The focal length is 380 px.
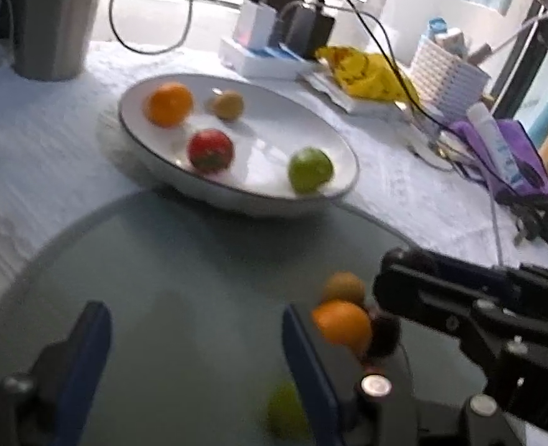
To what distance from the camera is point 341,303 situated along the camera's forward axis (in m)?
0.172

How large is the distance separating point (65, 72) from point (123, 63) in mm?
81

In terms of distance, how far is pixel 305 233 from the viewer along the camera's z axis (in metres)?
0.247

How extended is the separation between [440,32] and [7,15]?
558mm

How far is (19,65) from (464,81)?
56.1 centimetres

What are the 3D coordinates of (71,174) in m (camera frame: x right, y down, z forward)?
(-0.122, -0.030, 0.207)

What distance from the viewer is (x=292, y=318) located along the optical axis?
111mm

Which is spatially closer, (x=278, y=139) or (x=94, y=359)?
(x=94, y=359)

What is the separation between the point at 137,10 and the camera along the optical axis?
1.525 m

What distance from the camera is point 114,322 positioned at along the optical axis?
5.99 inches

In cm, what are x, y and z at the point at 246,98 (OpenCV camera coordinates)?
(-2.2, -11.1, 32.9)

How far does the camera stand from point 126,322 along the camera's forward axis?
154 mm

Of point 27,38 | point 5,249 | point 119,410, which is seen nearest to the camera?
point 119,410

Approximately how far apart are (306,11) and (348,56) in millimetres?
84

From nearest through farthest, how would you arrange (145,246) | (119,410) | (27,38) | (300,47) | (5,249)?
1. (119,410)
2. (5,249)
3. (145,246)
4. (27,38)
5. (300,47)

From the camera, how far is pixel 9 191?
0.580 feet

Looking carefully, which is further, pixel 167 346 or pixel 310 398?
pixel 167 346

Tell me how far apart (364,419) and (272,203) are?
0.143 meters

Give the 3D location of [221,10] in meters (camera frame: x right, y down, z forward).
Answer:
(-0.231, -1.112, 1.769)

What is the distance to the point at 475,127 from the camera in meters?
0.460

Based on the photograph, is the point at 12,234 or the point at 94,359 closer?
the point at 94,359

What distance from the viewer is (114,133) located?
25.5 centimetres

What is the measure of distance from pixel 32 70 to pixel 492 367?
0.367 m
